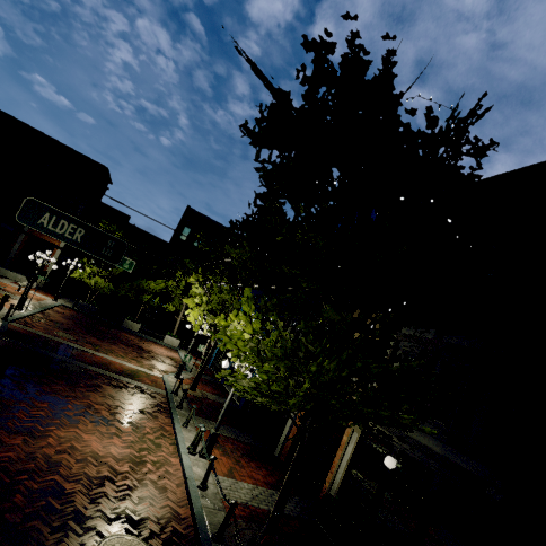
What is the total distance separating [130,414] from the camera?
1265 centimetres

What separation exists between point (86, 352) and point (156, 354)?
7661 mm

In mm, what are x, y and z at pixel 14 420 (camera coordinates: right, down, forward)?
(-6482, 3729, 9106)

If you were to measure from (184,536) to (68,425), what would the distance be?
483 centimetres

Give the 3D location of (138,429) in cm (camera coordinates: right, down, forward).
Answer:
(-438, 515, 1169)

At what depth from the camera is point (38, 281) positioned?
2121 cm

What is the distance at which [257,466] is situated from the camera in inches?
491

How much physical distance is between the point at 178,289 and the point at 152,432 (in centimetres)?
2049

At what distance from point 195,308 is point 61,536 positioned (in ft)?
45.9

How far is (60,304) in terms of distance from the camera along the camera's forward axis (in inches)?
1123

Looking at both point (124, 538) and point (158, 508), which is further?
point (158, 508)

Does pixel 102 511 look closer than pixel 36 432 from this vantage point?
Yes

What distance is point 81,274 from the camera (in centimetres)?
3057

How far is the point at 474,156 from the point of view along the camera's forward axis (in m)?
8.15

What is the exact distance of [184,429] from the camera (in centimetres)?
1301

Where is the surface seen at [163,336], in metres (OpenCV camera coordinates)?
(-9.48, 5.65, 31.59)

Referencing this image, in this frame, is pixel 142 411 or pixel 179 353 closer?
pixel 142 411

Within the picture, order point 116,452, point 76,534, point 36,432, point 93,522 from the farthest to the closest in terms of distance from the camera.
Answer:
point 116,452 > point 36,432 > point 93,522 > point 76,534

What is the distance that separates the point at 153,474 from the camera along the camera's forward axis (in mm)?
9261

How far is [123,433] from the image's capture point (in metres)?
10.9

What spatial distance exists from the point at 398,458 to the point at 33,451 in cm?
895

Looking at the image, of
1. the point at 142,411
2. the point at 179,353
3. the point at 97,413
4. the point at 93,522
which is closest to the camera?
the point at 93,522

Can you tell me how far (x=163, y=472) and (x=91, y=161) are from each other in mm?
32848
